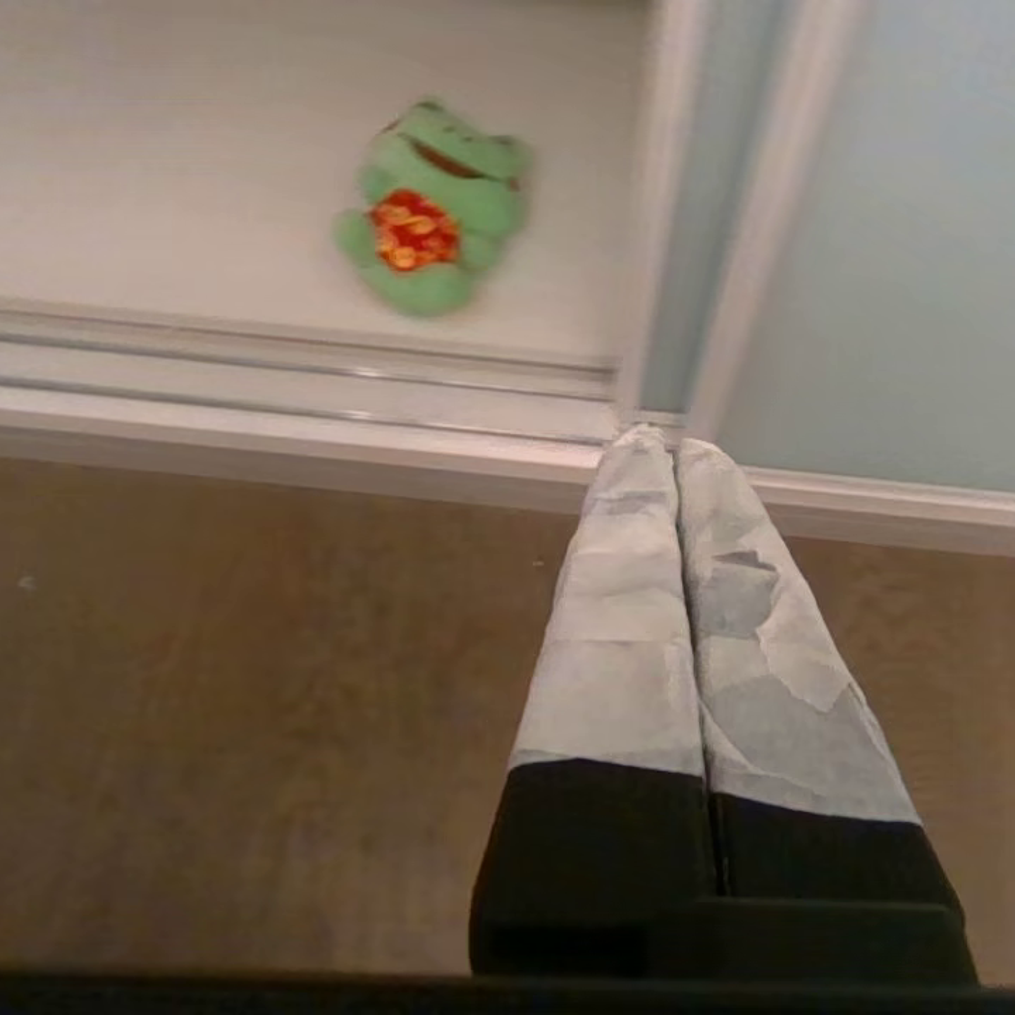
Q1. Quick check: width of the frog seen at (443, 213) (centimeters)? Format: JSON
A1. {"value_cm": 12.8}

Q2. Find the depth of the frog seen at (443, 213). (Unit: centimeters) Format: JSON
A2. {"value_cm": 71.0}

